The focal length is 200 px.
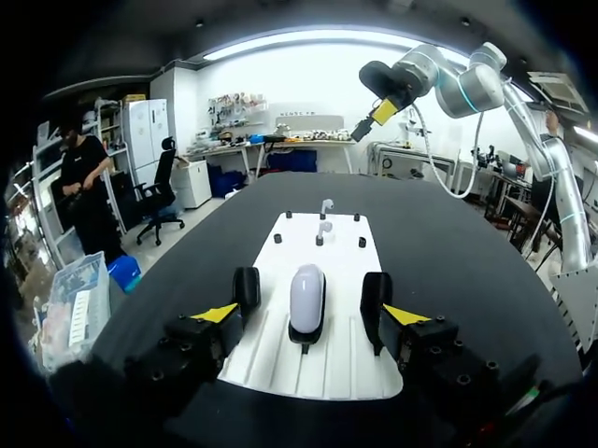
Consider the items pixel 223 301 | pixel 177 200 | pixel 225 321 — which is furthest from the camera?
pixel 177 200

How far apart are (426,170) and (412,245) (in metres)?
3.259

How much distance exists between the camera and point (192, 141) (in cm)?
281.5

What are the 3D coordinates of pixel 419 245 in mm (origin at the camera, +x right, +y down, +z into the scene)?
(170, 18, 284)

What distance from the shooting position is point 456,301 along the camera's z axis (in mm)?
181

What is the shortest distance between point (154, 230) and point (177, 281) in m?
2.531

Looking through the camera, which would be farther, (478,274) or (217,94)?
(217,94)

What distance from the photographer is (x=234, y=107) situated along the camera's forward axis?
266.5 cm

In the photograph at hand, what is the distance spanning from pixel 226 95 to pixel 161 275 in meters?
3.651

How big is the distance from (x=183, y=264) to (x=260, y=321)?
17.0 centimetres

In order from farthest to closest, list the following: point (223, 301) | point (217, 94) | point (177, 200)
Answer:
point (217, 94) > point (177, 200) > point (223, 301)

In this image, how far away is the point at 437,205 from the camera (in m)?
0.440

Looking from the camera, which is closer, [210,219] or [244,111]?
[210,219]

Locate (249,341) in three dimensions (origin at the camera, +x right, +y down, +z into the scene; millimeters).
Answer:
(-56, 93, 149)

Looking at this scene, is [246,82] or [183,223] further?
[246,82]

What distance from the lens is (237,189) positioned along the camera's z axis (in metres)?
2.599

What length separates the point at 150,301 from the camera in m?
0.180

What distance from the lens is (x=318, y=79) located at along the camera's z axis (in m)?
2.331

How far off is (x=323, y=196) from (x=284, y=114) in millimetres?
2882

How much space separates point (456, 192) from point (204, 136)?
166.68 inches

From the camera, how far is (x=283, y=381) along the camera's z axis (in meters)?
0.119

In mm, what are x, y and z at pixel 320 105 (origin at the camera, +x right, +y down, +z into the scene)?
(122, -1978, 2527)

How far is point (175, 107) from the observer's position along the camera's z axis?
2192 mm
